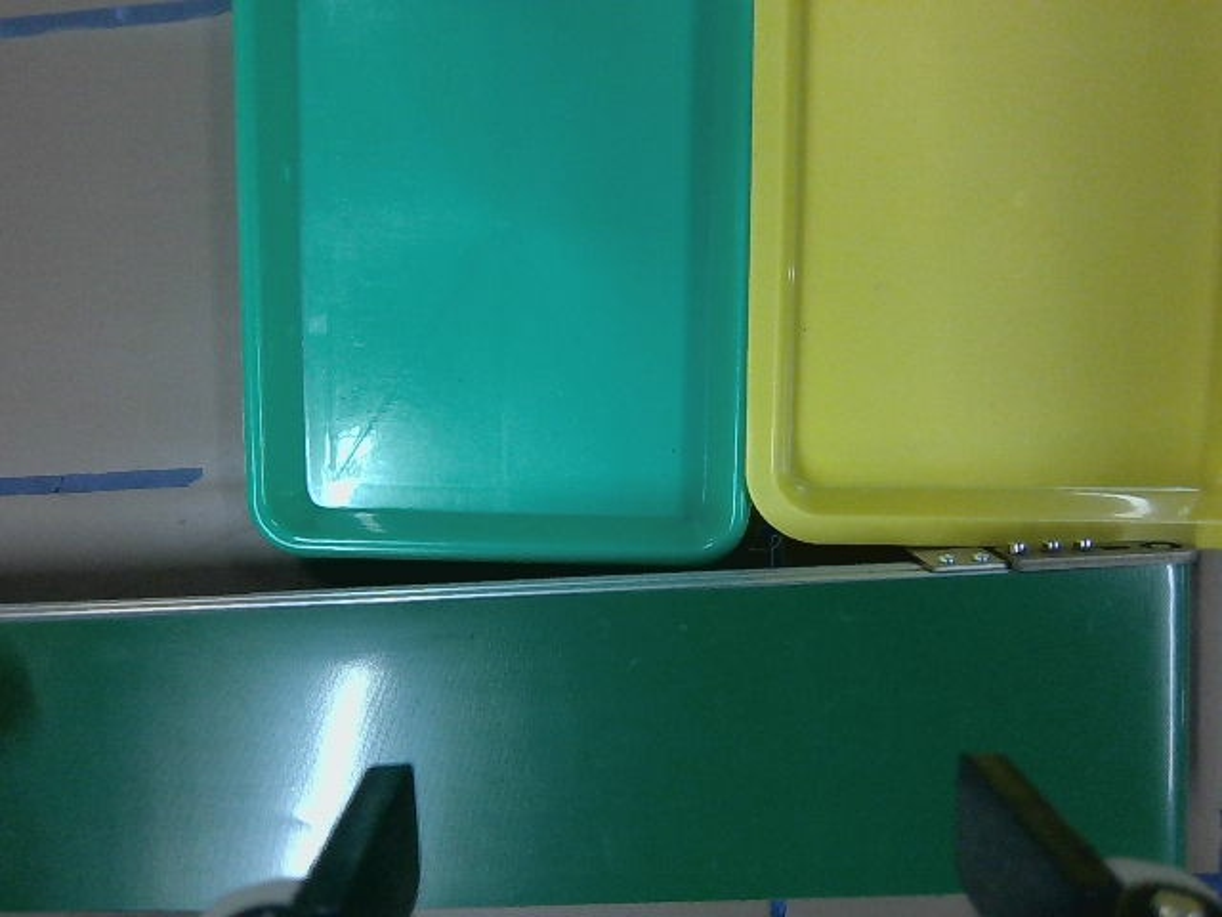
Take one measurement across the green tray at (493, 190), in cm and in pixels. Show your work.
Actual size ≈ 24.9 cm
Edges: (243, 280), (745, 280)
Size in pixels = 745 − 243 = 502 px
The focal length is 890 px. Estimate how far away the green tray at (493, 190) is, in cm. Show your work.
Distance from the camera = focal length × actual size ÷ size in pixels = 890 × 24.9 ÷ 502 = 44.1 cm
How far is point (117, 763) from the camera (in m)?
0.417
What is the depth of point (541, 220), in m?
0.448
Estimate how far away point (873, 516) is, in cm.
42.7
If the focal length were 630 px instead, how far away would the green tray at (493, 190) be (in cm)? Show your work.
Distance from the camera = focal length × actual size ÷ size in pixels = 630 × 24.9 ÷ 502 = 31.2 cm
